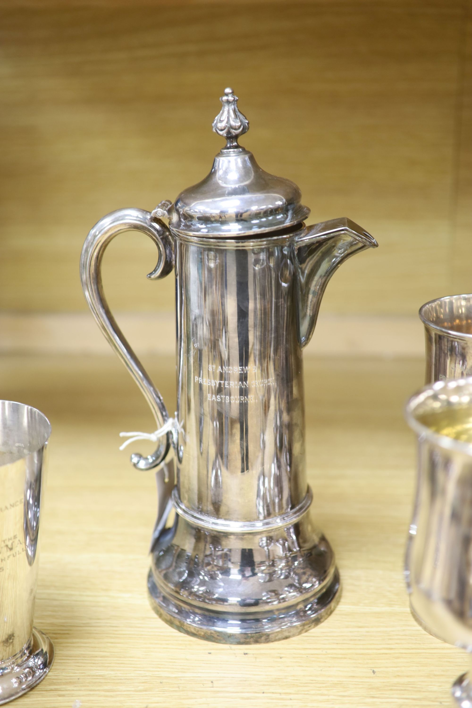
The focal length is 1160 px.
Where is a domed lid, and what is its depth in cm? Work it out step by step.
Position in the image: (235, 190)
Opposite edges: (230, 88), (237, 237)
Span in the image = sqrt((237 - 230)^2 + (237 - 88)^2) = 149 px
Real span: about 8.2 cm
Distance from the camera = focal length * real span / span in the image = 1160 * 8.2 / 149 = 63.8 cm
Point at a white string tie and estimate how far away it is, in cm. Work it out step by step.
Position in the image: (155, 435)
Opposite edges: (120, 445), (183, 424)
Span in the image = sqrt((183 - 120)^2 + (445 - 424)^2) = 66 px
Real span: about 4.0 cm
Distance from the camera = focal length * real span / span in the image = 1160 * 4.0 / 66 = 70.3 cm
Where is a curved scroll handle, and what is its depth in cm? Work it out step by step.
Position in the image: (105, 315)
Opposite edges: (116, 211), (150, 468)
Span in the image = sqrt((150 - 116)^2 + (468 - 211)^2) = 259 px
Real span: about 15.1 cm
Distance from the camera = focal length * real span / span in the image = 1160 * 15.1 / 259 = 67.6 cm
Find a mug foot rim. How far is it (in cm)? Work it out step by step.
Position in the image: (240, 623)
Opposite edges: (160, 617), (335, 607)
Span in the image = sqrt((335 - 160)^2 + (617 - 607)^2) = 175 px
Real span: about 10.1 cm
Distance from the camera = focal length * real span / span in the image = 1160 * 10.1 / 175 = 66.9 cm
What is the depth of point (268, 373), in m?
0.654
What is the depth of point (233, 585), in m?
0.669
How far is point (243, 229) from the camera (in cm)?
62.7
